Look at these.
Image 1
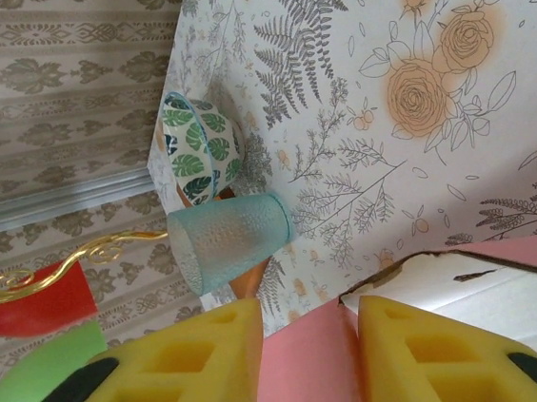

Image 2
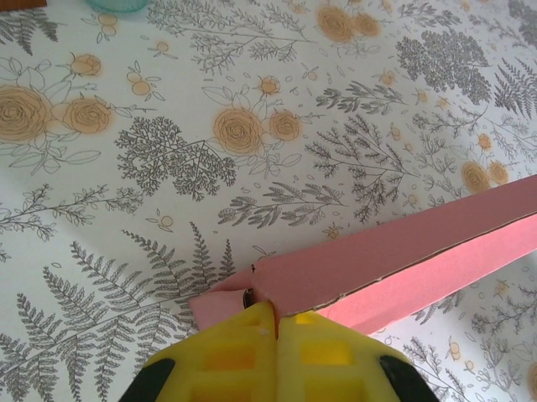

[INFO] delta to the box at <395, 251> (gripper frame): Right 4.2 centimeters, up 0.5 centimeters, forward 2.7 centimeters
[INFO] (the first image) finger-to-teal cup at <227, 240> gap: 22.3 centimeters
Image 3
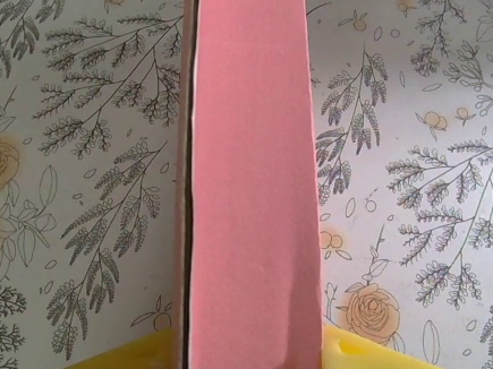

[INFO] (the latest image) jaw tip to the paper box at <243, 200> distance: 3.4 centimeters
